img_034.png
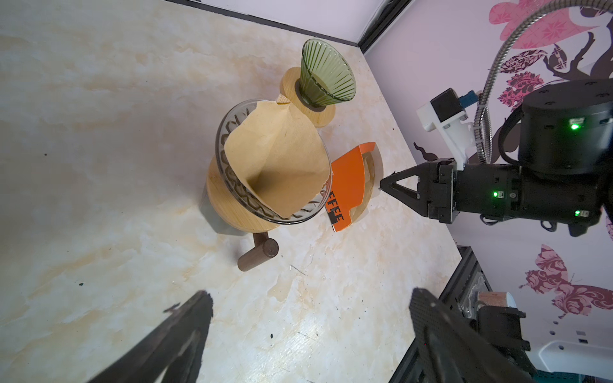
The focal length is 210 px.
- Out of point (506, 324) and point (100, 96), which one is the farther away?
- Point (506, 324)
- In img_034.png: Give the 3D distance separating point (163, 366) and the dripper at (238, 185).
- 10.2cm
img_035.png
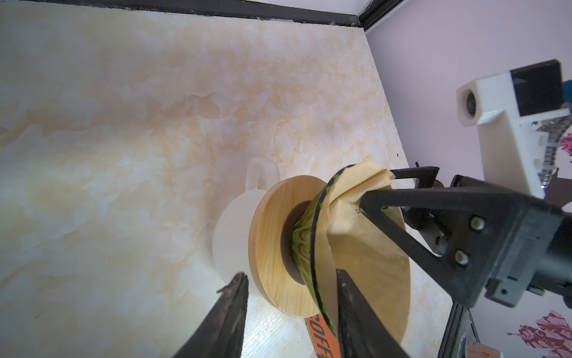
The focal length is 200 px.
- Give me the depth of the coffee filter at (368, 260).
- 14.8cm
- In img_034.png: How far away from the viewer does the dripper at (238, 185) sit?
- 15.4cm
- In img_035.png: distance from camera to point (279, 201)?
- 15.0cm
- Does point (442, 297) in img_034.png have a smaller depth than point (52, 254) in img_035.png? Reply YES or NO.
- NO
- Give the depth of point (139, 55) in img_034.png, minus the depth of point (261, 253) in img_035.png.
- 17.4cm
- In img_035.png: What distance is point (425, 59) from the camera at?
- 46.6cm
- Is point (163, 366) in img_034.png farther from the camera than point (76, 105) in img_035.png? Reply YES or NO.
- NO
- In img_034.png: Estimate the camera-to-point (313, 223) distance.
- 38.1cm
